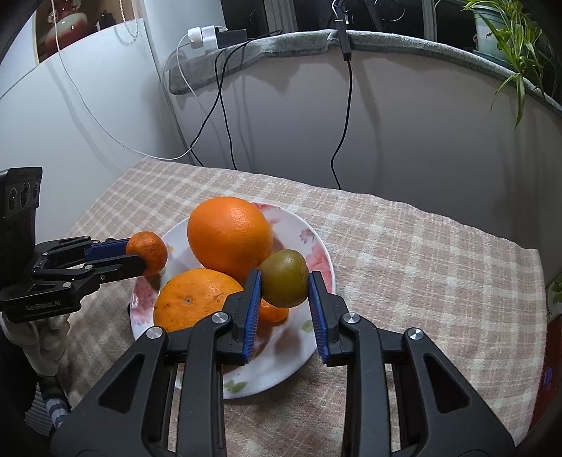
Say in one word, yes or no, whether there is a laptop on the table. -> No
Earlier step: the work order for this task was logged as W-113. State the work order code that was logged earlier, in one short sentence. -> The work order was logged as W-113.
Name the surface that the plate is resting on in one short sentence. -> The plate is resting on a table covered with a beige checked cloth.
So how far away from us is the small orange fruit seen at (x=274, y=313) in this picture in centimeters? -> 14.5 cm
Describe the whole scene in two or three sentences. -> Black gripper fingers hold a greenish-brown round fruit above a white plate with a floral pattern, which holds several orange fruits. At the left, another black gripper holds a small orange fruit. A grey partition with cables hanging down it stands behind the table, and a green plant is at the upper right.
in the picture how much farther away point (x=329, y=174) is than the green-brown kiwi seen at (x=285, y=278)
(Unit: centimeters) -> 31.3 cm
